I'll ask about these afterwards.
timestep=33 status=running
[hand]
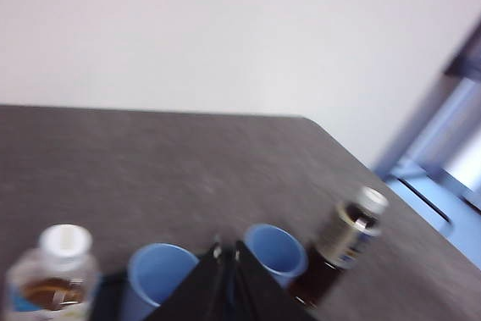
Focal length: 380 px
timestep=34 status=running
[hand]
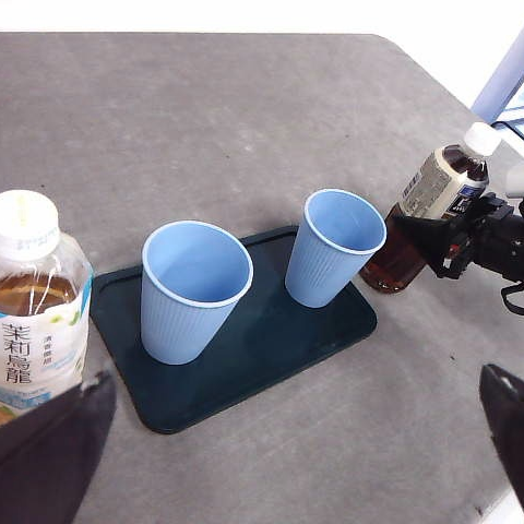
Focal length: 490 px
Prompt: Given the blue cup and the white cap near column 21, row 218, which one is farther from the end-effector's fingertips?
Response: the blue cup

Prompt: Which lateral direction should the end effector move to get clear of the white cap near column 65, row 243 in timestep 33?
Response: right

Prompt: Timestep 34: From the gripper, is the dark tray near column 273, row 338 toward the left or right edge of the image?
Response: left

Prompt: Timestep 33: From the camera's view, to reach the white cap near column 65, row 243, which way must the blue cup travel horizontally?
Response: left

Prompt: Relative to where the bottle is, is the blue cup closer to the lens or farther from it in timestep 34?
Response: farther

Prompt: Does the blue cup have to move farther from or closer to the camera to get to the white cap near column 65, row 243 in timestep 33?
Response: closer

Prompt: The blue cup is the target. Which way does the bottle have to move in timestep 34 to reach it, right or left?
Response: right

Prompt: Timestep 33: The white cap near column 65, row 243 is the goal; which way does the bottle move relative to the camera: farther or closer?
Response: closer

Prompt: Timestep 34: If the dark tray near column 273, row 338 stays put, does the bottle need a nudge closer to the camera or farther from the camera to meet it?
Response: farther

